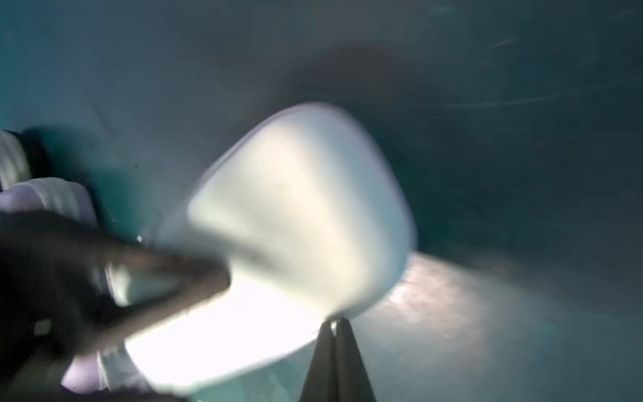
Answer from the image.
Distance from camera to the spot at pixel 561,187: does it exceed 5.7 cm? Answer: Yes
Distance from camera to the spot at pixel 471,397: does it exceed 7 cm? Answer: Yes
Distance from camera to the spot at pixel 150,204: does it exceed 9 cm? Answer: Yes
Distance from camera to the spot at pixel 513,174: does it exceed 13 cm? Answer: No
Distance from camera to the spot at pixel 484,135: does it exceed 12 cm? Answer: No
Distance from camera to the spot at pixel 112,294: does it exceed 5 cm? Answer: Yes
